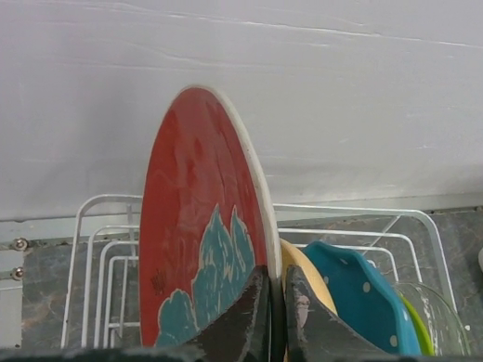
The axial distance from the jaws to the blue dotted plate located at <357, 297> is 5.9 centimetres.
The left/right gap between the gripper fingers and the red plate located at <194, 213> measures 4.2 centimetres left.
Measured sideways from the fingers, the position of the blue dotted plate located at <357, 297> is 5.4 centimetres right.
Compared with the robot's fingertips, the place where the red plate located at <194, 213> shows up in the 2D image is higher.
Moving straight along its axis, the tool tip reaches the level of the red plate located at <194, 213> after 5.2 centimetres.
